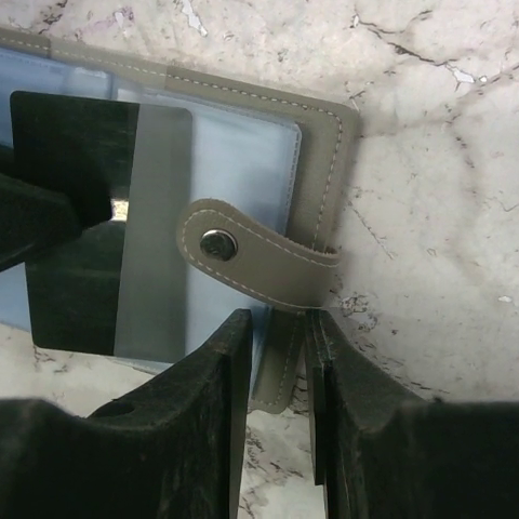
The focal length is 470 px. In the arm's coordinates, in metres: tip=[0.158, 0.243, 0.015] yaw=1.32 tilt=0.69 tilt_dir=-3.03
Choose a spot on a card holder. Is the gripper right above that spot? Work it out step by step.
Card holder: at (325, 119)
Going straight down, the gripper lands at: (282, 318)
Offset right in the image ≈ 0.013 m
Offset up in the image ≈ 0.061 m
Image right, in the arm's axes = (cos(yaw), sin(yaw)) = (cos(1.32), sin(1.32)) = (0.248, 0.969)
Image up, in the arm's axes = (-sin(yaw), cos(yaw)) = (-0.969, 0.248)
Move = offset right × image right + offset up × image up = 0.013 × (0.248, 0.969) + 0.061 × (-0.969, 0.248) = (-0.056, 0.028) m
Target = tip + move = (0.158, 0.243) + (-0.056, 0.028) = (0.102, 0.271) m
Length of the move = √((-0.056)² + 0.028²) = 0.063 m
Lined up (within 0.02 m)? 0.063 ≥ 0.02, so no
